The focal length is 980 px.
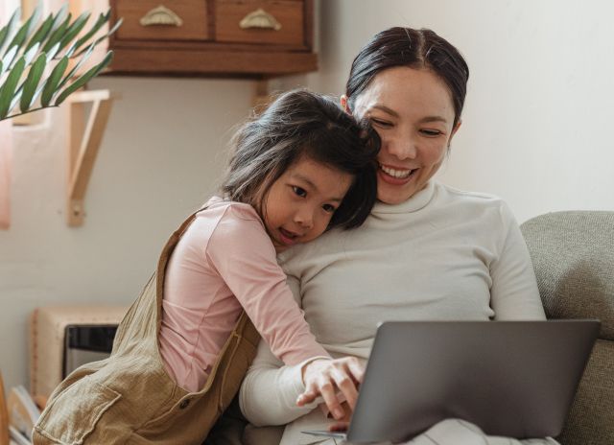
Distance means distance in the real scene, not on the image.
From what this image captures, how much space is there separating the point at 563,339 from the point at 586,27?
2.61ft

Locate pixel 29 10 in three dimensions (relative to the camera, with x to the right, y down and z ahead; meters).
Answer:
(-0.75, -0.57, 2.65)

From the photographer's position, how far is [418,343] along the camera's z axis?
99 centimetres

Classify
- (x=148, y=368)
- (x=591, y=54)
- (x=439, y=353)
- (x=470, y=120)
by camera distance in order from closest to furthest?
(x=439, y=353), (x=148, y=368), (x=591, y=54), (x=470, y=120)

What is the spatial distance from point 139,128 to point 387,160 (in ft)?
5.20

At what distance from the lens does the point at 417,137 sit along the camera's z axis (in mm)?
1363

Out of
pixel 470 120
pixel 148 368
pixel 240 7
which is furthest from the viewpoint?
pixel 240 7

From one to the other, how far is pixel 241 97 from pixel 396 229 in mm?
1644

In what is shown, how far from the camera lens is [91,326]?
2387 millimetres

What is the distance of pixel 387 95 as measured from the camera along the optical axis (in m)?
1.35

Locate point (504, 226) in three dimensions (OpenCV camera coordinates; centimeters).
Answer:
(29, 1, 143)

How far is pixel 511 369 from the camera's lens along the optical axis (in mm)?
1080

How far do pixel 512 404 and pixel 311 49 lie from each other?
5.41ft

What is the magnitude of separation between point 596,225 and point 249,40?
1.37 metres

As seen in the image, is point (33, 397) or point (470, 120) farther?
point (33, 397)

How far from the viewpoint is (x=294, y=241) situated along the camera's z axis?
53.6 inches

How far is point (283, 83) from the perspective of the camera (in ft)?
9.61

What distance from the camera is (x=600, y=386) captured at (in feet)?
4.20

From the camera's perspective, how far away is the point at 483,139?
207cm

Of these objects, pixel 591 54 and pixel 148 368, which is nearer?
pixel 148 368

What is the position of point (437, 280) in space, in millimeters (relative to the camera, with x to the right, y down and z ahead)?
(179, 79, 1345)

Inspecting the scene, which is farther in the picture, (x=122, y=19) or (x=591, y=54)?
(x=122, y=19)

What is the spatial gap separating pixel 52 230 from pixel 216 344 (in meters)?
1.54
